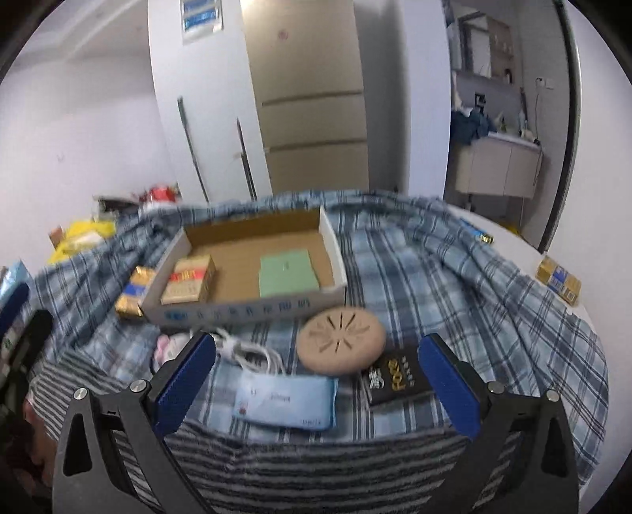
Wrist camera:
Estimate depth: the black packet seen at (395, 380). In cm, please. 17
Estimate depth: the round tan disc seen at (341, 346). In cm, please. 19
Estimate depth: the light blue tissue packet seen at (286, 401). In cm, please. 16
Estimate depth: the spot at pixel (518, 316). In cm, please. 19
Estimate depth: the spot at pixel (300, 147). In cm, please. 112
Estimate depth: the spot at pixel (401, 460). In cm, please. 11
